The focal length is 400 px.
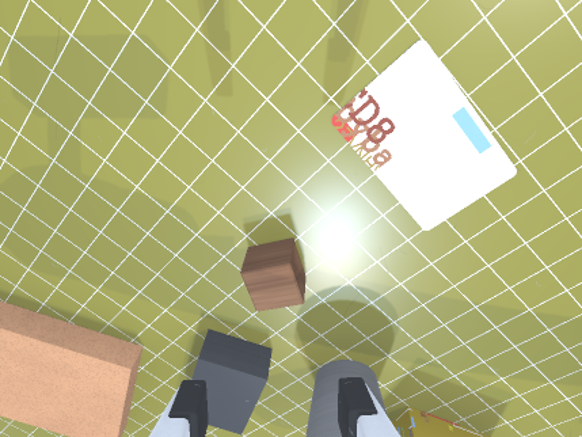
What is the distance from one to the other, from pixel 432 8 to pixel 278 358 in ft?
0.77

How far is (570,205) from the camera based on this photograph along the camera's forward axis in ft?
0.72

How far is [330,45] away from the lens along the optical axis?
0.632ft

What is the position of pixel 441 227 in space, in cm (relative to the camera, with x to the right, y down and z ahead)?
(8.5, 0.6, 23.2)

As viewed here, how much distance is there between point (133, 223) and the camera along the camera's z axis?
9.64 inches

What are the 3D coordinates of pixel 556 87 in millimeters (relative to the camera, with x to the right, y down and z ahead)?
(121, -59, 195)

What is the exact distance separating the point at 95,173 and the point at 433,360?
25.6 cm

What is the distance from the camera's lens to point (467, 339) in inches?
10.59

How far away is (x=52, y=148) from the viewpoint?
0.23 meters

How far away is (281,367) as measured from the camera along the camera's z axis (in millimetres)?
295

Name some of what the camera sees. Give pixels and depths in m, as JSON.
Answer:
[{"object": "card", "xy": [423, 137], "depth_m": 0.208}, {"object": "block", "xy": [274, 274], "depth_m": 0.219}]

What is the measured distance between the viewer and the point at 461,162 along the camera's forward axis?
0.21 metres

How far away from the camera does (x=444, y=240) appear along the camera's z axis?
0.773ft
